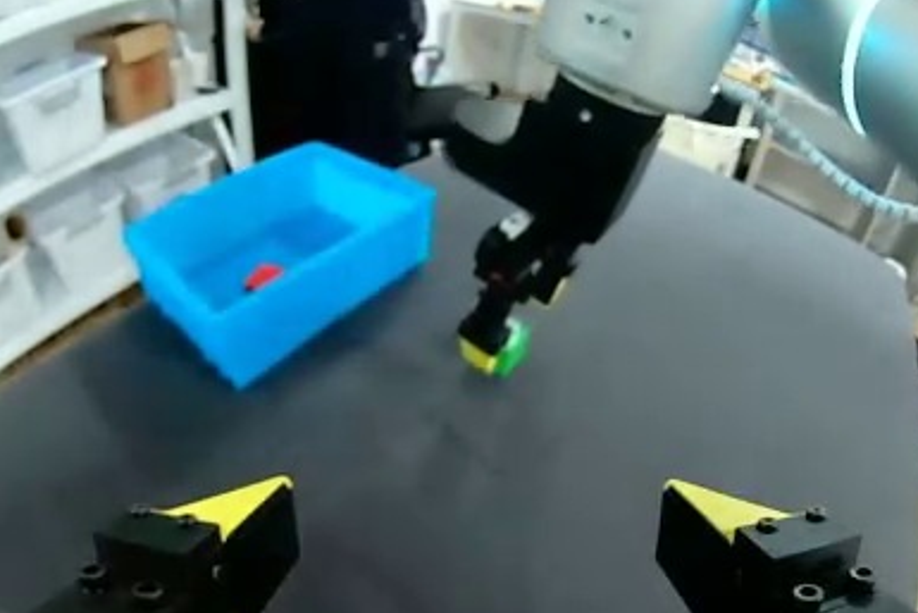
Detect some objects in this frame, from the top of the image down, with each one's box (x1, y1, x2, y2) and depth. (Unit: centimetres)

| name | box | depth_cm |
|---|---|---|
| brown cardboard box | [79, 24, 174, 126] | 103.4 |
| white plastic bin | [117, 134, 219, 219] | 125.0 |
| blue plastic bin | [124, 143, 434, 389] | 43.1 |
| white plastic bin | [29, 184, 136, 293] | 106.1 |

